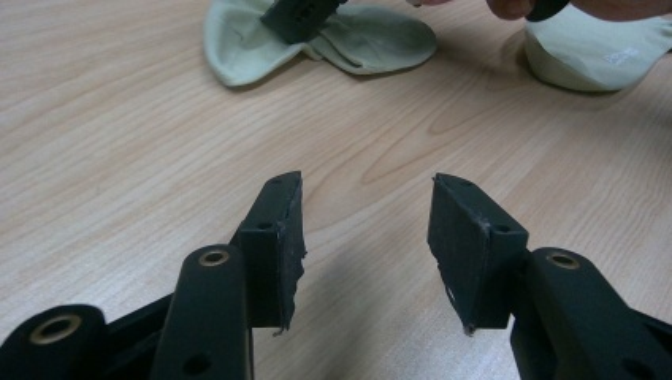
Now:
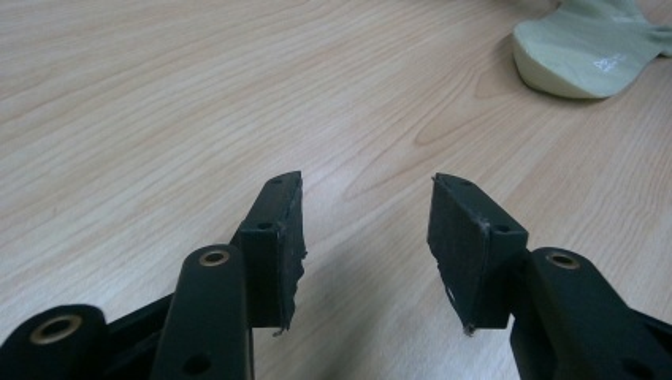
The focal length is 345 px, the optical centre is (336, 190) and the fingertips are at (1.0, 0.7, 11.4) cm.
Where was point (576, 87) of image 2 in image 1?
[586, 80]
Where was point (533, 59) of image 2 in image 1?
[544, 53]
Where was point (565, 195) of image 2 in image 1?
[573, 183]
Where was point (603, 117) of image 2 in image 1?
[612, 110]
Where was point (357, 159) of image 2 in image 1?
[374, 146]
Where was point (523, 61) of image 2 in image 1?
[534, 55]
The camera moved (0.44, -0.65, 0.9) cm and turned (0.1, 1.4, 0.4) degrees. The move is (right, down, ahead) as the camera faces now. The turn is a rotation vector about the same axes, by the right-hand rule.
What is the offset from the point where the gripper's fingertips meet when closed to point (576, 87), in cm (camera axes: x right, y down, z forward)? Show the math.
Match in image 1: (586, 80)
Lens distortion: small
Corrected for the turn = (586, 80) rotated by (-0.1, -1.4, -0.4) degrees = (572, 81)
Disparity in y = 81 - 87 = -6 px, too small to triangulate
Depth by eye ~ 19.9 cm
Right of the camera ~ 14.0 cm
Down from the camera ~ -6.0 cm
Offset = (right, down, depth) - fingertips = (14.0, -6.0, 19.9) - (1.0, 0.7, 11.4) = (13.0, -6.7, 8.5) cm
Between the fingers? no
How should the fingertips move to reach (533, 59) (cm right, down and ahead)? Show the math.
Match in image 1: (544, 53)
Lens distortion: small
Corrected for the turn = (544, 53) rotated by (-0.1, -1.4, -0.4) degrees = (532, 54)
Disparity in y = 54 - 59 = -5 px, too small to triangulate
Depth by eye ~ 20.1 cm
Right of the camera = (x - centre x) * depth / focal length = (533 - 336) * 20.1 / 345 = 11.5 cm
Down from the camera = (y - centre y) * depth / focal length = (59 - 190) * 20.1 / 345 = -7.6 cm
Offset = (right, down, depth) - fingertips = (11.5, -7.6, 20.1) - (1.0, 0.7, 11.4) = (10.5, -8.3, 8.7) cm
Between the fingers? no
